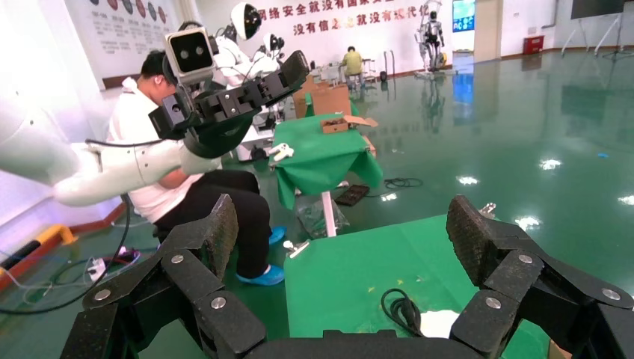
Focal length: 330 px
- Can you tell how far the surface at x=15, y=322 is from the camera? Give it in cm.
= 191.1
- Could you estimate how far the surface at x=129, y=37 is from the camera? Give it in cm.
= 394.3
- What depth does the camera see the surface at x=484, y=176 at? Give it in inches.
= 102.1
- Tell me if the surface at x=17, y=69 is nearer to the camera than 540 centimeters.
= Yes.
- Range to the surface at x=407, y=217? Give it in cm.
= 224.5
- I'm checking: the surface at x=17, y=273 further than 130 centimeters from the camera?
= Yes.
